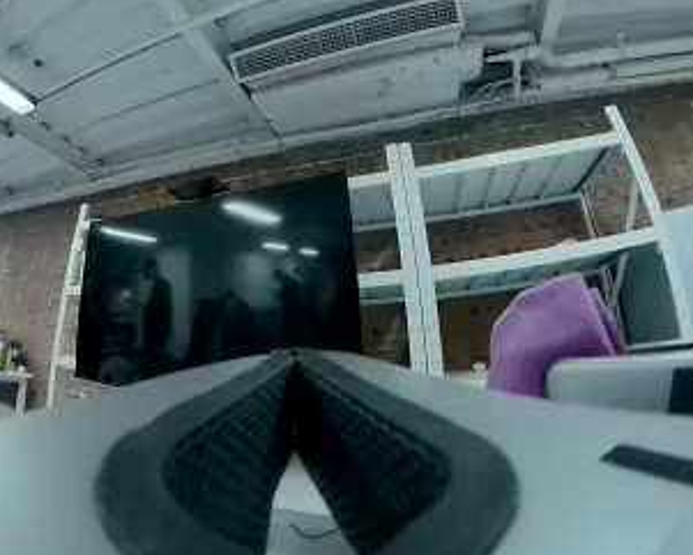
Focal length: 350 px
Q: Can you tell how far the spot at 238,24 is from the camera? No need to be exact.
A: 1.5 meters, roughly.
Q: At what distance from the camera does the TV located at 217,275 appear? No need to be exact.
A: It's 1.1 meters away.
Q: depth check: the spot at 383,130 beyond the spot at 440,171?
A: yes
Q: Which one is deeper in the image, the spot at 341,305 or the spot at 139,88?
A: The spot at 139,88 is further.
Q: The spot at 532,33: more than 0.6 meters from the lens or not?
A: yes
